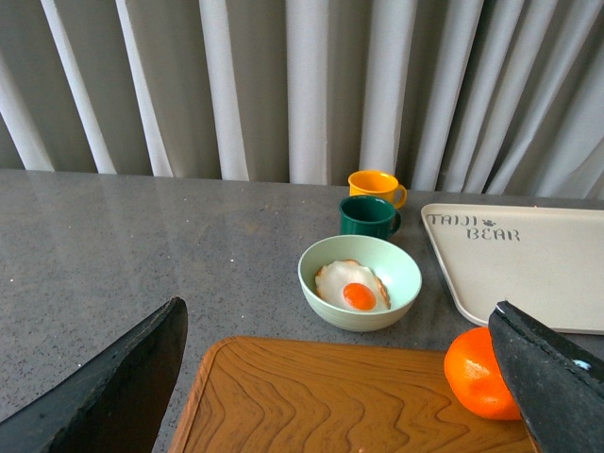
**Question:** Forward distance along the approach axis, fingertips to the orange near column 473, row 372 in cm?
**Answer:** around 11.7 cm

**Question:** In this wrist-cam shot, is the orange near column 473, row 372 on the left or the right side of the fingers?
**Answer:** right

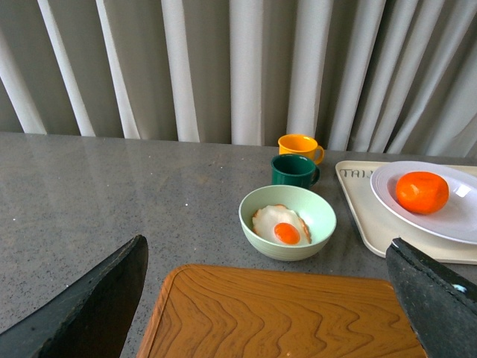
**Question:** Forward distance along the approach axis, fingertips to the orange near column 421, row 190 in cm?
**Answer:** around 30.9 cm

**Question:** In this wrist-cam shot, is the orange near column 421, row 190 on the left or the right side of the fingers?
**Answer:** right

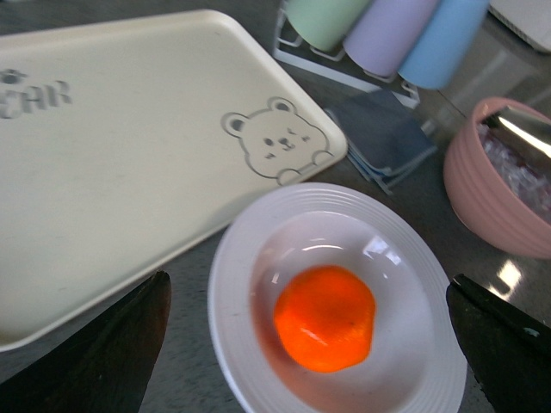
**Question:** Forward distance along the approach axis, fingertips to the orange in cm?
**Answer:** around 8.9 cm

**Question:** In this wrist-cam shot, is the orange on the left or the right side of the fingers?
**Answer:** right

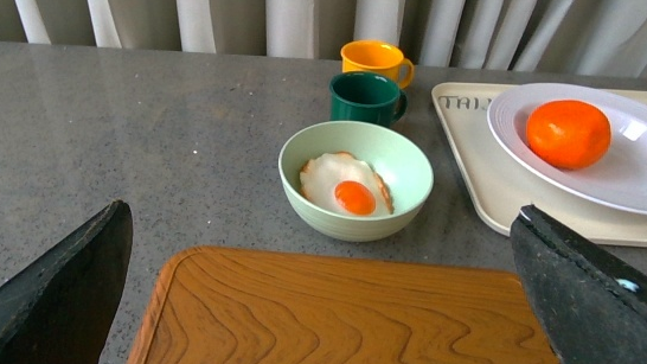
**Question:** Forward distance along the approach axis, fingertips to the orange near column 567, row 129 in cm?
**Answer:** around 31.0 cm

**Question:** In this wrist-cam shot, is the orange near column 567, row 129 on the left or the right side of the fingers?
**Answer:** right

